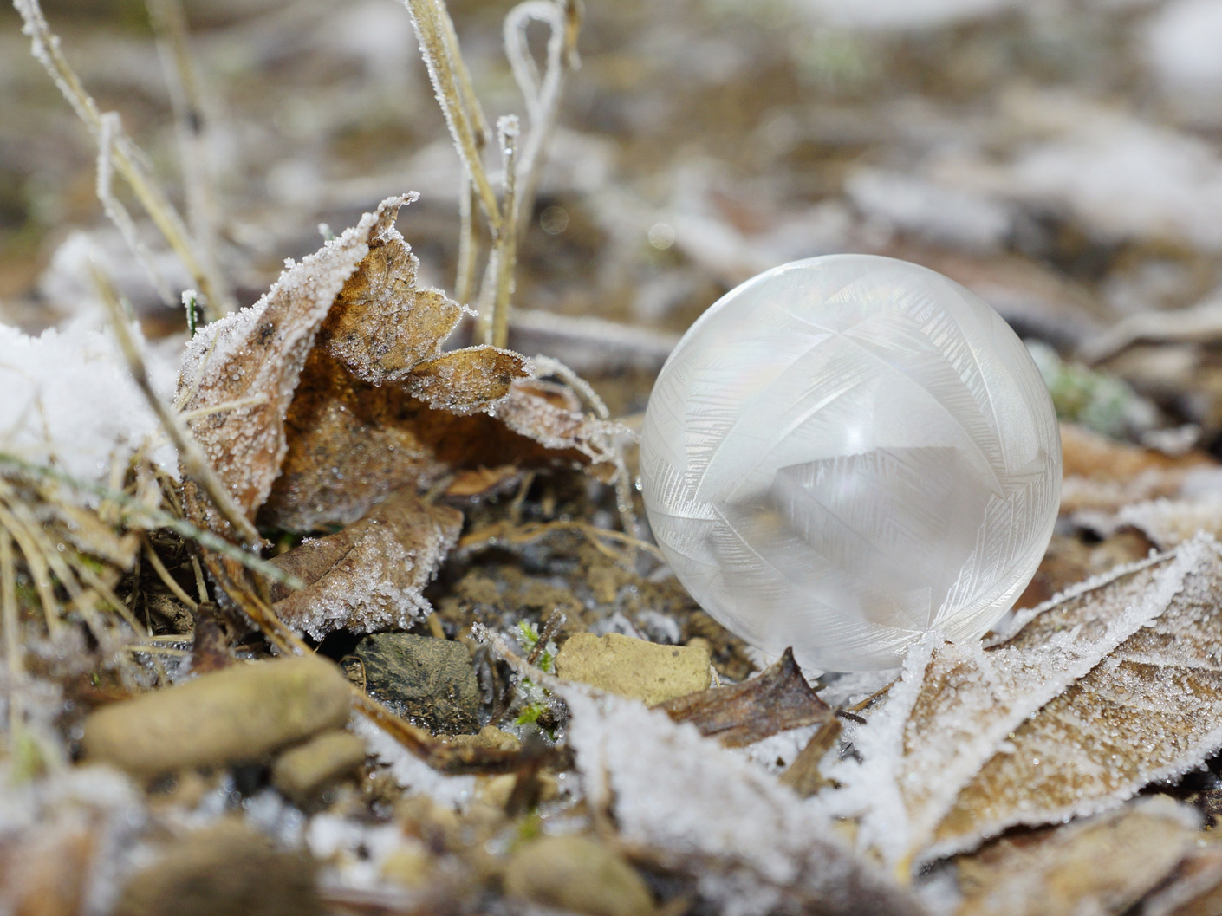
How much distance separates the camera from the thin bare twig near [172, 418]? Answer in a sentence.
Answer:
Seen from the camera, the thin bare twig near [172, 418] lies at a depth of 9.5 centimetres.
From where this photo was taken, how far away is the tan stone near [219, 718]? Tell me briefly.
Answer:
The depth of the tan stone near [219, 718] is 8.9 centimetres.
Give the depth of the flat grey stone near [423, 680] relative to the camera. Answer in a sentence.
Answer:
From the lens, the flat grey stone near [423, 680] is about 11.4 centimetres away.
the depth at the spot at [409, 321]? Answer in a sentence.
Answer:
The spot at [409, 321] lies at roughly 11.8 centimetres from the camera.
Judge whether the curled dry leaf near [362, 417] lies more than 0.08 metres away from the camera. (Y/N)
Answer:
Y.
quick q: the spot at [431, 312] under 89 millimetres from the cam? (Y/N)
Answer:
N.
